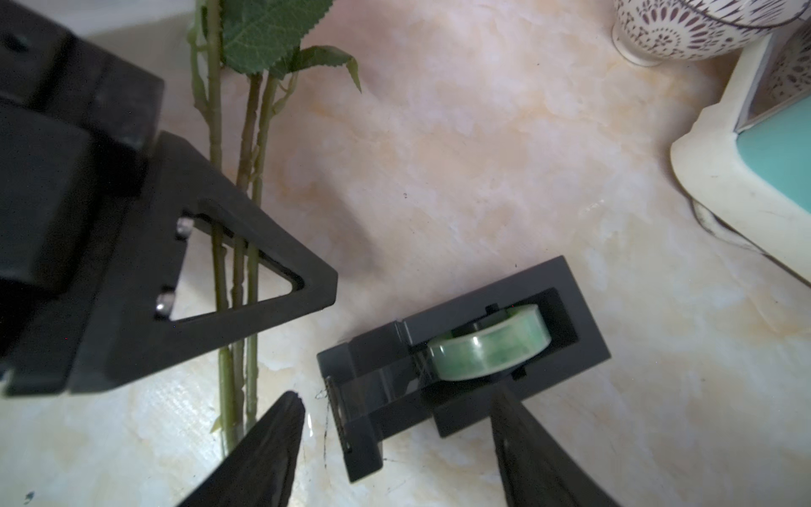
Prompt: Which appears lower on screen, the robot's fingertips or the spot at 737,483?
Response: The spot at 737,483

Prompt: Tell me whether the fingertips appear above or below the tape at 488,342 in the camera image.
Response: Below

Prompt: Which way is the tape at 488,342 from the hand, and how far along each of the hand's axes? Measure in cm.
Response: Right 3.4cm, up 1.1cm, forward 1.6cm

